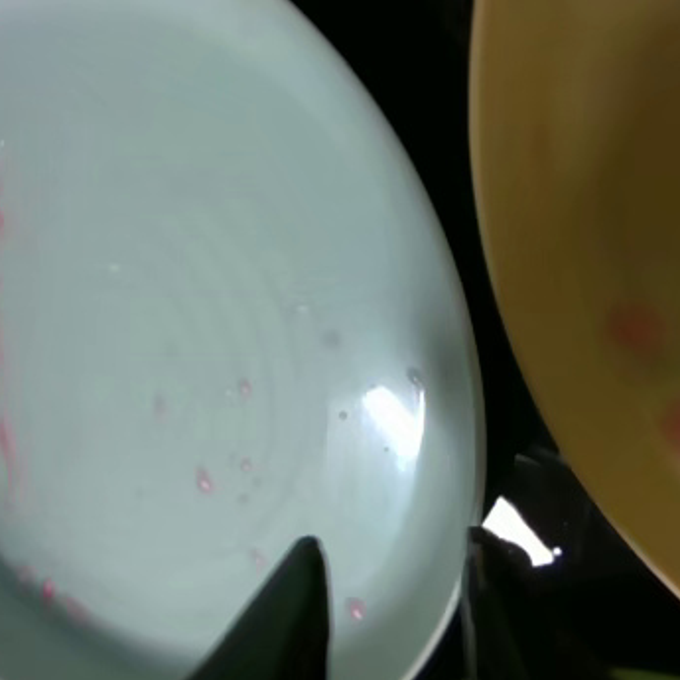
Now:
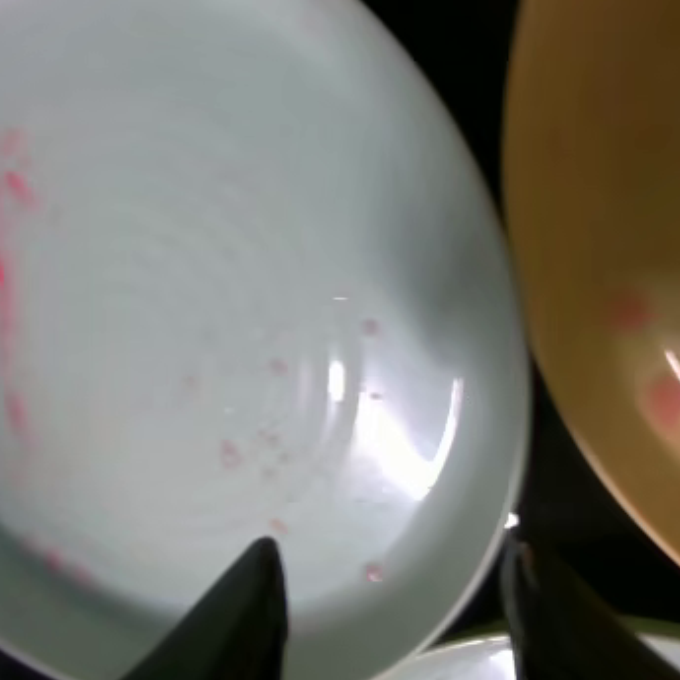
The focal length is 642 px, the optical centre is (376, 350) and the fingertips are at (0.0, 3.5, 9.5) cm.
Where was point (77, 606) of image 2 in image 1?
[68, 640]
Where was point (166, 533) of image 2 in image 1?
[149, 564]
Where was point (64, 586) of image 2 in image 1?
[60, 622]
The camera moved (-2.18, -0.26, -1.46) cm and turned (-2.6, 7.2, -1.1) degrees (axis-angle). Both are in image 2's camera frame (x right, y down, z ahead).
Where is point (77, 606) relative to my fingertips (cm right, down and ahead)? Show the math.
Match in image 1: (68, 640)
Lens distortion: small
With the camera's turn undone = (68, 640) rotated by (2.6, -7.2, 1.1) degrees = (-36, 618)
Disparity in x = -36 - 77 = -113 px
Pixels from centre = -36 - 376 = -412 px
Depth = (focal length · move right - pixels from centre · move ahead) / disparity = (642 · (-2.18) - (-412) · (-1.46)) / (-113) = (-1399.56 - 601.52) / (-113) = -2001.08 / (-113) = 17.7 cm
Right of the camera = (x - centre x) · depth / focal length = (77 - 376) · 17.7 / 642 = -8.2 cm
Down from the camera = (y - centre y) · depth / focal length = (606 - 350) · 17.7 / 642 = 7.1 cm
From the fingertips = (right, down, depth) - fingertips = (-8.2, 7.1, 17.7) - (0.0, 3.5, 9.5) = (-8.2, 3.6, 8.2) cm
If I closed now, would that point be between the fingertips? no
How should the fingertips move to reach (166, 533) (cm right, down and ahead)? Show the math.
Match in image 1: (149, 564)
Lens distortion: small
With the camera's turn undone = (149, 564) rotated by (2.6, -7.2, 1.1) degrees = (53, 537)
Disparity in x = 53 - 166 = -113 px
Pixels from centre = 53 - 376 = -323 px
Depth = (focal length · move right - pixels from centre · move ahead) / disparity = (642 · (-2.18) - (-323) · (-1.46)) / (-113) = (-1399.56 - 471.58) / (-113) = -1871.14 / (-113) = 16.6 cm
Right of the camera = (x - centre x) · depth / focal length = (166 - 376) · 16.6 / 642 = -5.4 cm
Down from the camera = (y - centre y) · depth / focal length = (533 - 350) · 16.6 / 642 = 4.7 cm
From the fingertips = (right, down, depth) - fingertips = (-5.4, 4.7, 16.6) - (0.0, 3.5, 9.5) = (-5.4, 1.2, 7.1) cm
If I closed now, would that point be between the fingertips? no
